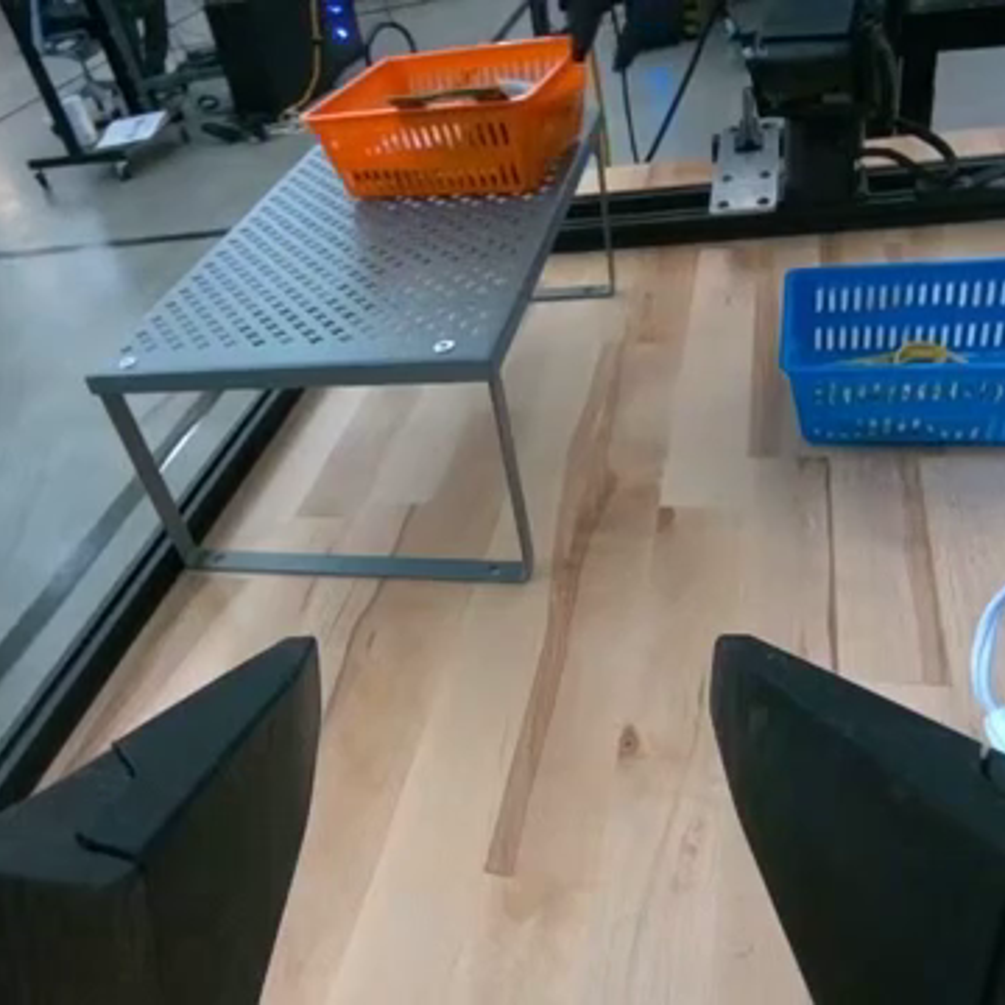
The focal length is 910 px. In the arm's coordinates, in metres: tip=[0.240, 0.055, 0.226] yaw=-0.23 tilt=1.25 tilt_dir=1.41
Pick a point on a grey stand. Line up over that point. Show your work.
Grey stand: at (347, 294)
Going straight down, the gripper lands: below the picture
Gap right in the picture ≈ -0.082 m
Gap up in the picture ≈ 0.358 m
Picture right, in the arm's axes = (cos(yaw), sin(yaw)) = (cos(-0.23), sin(-0.23)) = (0.974, -0.228)
Picture up, in the arm's axes = (-sin(yaw), cos(yaw)) = (0.228, 0.974)
Move = gap right × picture right + gap up × picture up = -0.082 × (0.974, -0.228) + 0.358 × (0.228, 0.974) = (0.002, 0.367) m
New position = tip + move = (0.240, 0.055) + (0.002, 0.367) = (0.242, 0.422) m
Length of the move = √(0.002² + 0.367²) = 0.367 m
Lined up before moving (within 0.02 m)? 0.367 ≥ 0.02, so no
